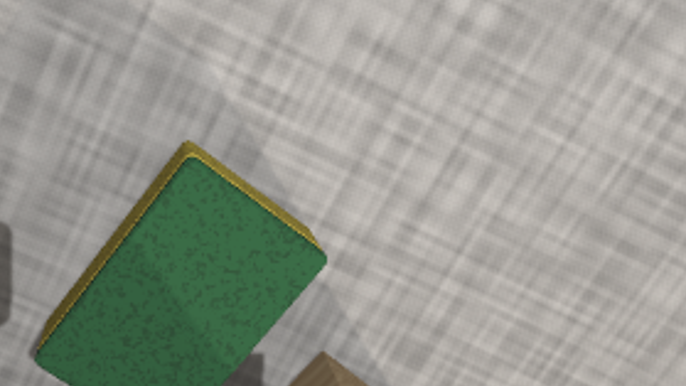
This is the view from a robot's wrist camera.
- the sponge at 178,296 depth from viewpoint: 10 inches.
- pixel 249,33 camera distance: 10 inches.
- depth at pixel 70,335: 9 inches.
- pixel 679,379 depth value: 13 inches.
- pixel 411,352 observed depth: 12 inches.
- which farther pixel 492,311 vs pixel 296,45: Pixel 492,311.
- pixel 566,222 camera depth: 12 inches.
